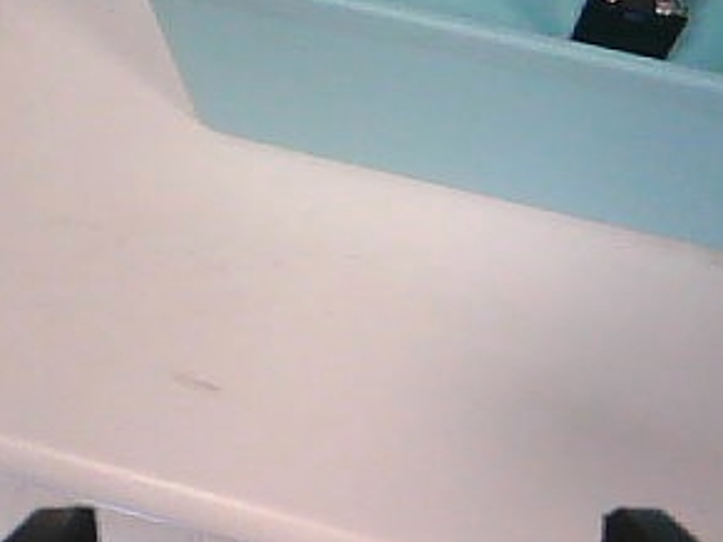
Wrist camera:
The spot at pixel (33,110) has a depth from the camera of 38 cm.
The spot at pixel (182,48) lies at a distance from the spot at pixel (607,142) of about 11 cm.
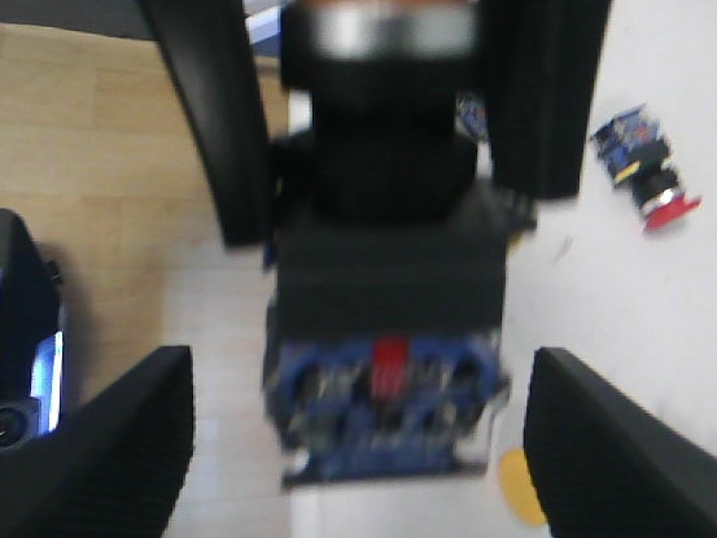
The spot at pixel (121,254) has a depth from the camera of 102 cm.
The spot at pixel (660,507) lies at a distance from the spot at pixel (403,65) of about 8 cm.
